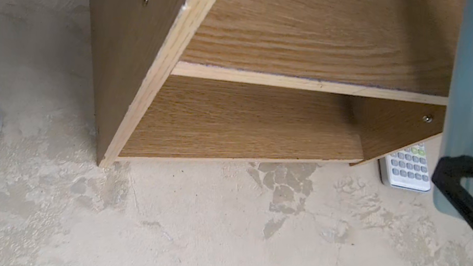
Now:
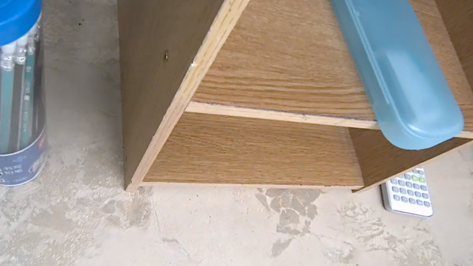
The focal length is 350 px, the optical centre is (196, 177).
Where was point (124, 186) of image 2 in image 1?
[97, 162]
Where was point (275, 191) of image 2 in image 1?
[268, 166]
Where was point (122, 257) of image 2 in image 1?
[95, 244]
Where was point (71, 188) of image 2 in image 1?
[32, 164]
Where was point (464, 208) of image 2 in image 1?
hidden
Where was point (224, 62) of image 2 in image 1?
[223, 10]
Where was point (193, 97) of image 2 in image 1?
[183, 55]
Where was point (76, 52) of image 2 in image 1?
out of view
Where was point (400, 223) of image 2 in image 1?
[397, 198]
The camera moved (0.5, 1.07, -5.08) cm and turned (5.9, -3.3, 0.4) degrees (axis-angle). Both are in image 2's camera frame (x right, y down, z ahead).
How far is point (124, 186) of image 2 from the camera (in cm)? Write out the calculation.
Match in image 1: (97, 162)
Lens distortion: small
With the camera's turn undone = (97, 162) rotated by (-5.9, 3.3, -0.4) degrees = (118, 199)
Parallax in y = 199 − 186 = 13 px
Pixels from centre = 199 − 177 = 22 px
Depth = (focal length × move down − pixels from centre × move ahead) ÷ parallax = (350 × 1.07 − 22 × (-5.08)) ÷ 13 = (374.5 − (-111.76)) ÷ 13 = 486.26 ÷ 13 = 37.4 cm
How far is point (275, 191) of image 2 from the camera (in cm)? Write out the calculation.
Match in image 1: (268, 166)
Lens distortion: small
With the camera's turn undone = (268, 166) rotated by (-5.9, 3.3, -0.4) degrees = (290, 202)
Parallax in x = 290 − 275 = 15 px
Pixels from centre = 290 − 196 = 94 px
Depth = (focal length × move right − pixels from centre × move ahead) ÷ parallax = (350 × 0.5 − 94 × (-5.08)) ÷ 15 = (175 − (-477.52)) ÷ 15 = 652.52 ÷ 15 = 43.5 cm
